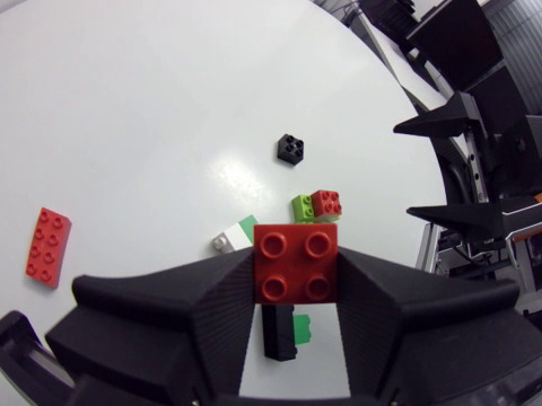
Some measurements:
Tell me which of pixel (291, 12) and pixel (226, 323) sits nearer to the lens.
Pixel (226, 323)
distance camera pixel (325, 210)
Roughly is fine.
~306 millimeters
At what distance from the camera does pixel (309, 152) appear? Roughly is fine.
~385 millimeters
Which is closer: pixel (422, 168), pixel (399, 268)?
Pixel (399, 268)
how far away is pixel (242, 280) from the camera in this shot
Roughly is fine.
~81 millimeters
